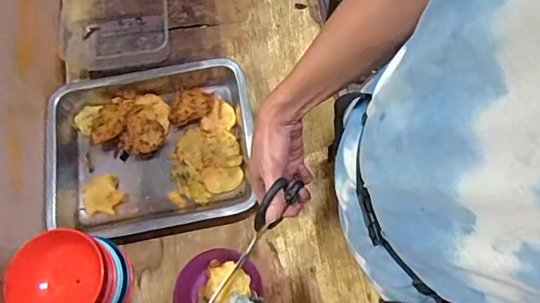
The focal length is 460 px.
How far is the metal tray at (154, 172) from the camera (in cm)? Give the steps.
Endpoints: (44, 148), (249, 148)
Actual size ≈ 30.6 cm
Size in pixels = 249 − 44 = 205 px
Distance = focal length × actual size / size in pixels = 460 × 30.6 / 205 = 68.7 cm
